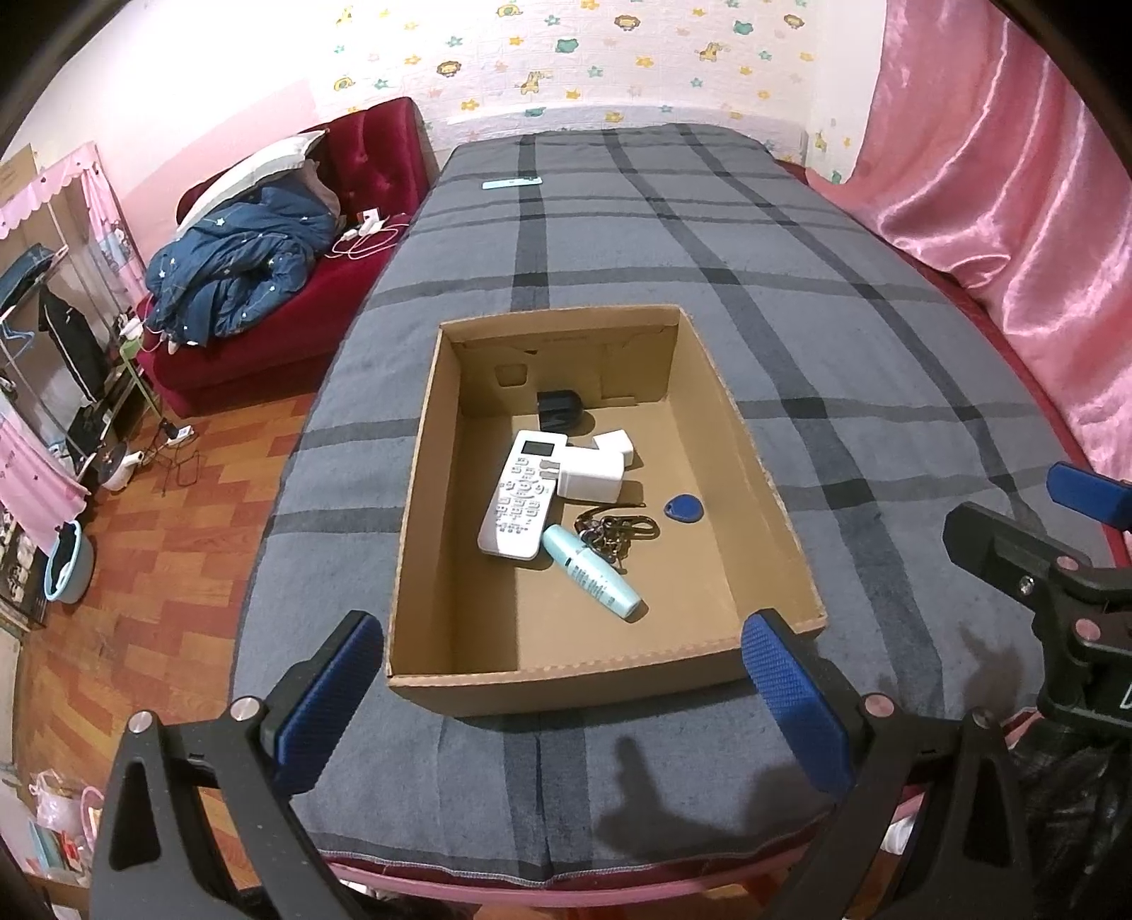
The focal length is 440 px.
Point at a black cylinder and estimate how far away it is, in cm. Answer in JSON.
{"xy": [561, 409], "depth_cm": 39.6}
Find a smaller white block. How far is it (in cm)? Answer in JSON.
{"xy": [614, 444], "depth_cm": 37.4}
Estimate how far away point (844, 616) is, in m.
0.288
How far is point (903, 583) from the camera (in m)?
0.294
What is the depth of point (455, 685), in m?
0.182
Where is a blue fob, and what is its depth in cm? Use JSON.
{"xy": [683, 507], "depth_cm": 35.8}
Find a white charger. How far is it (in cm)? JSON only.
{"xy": [591, 475], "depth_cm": 33.7}
